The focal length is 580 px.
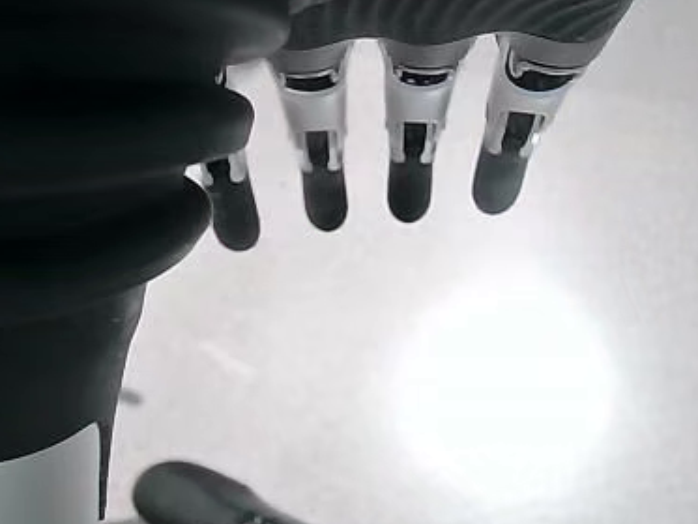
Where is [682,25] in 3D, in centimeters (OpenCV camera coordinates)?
(30.9, -21.8, 53.8)

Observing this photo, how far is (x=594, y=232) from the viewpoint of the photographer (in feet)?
1.636

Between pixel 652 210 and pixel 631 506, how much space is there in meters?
0.255

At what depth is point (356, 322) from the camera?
0.483 m

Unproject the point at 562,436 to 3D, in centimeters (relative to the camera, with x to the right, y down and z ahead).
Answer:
(17.8, 14.8, 46.4)

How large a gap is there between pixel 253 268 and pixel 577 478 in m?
0.323

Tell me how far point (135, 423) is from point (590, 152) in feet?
1.485

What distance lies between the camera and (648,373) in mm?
475

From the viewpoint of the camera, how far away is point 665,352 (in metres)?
0.479

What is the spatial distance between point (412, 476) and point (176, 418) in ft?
0.651

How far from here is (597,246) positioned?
49.7cm

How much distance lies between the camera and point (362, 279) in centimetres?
49.0

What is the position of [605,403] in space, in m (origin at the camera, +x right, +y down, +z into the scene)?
(0.216, 0.120, 0.469)

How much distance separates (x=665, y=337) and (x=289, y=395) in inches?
12.86

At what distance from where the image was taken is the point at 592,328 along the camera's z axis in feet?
1.586

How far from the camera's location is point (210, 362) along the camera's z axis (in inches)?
18.62

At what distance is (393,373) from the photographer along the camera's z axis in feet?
1.556

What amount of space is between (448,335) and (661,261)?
20.2cm
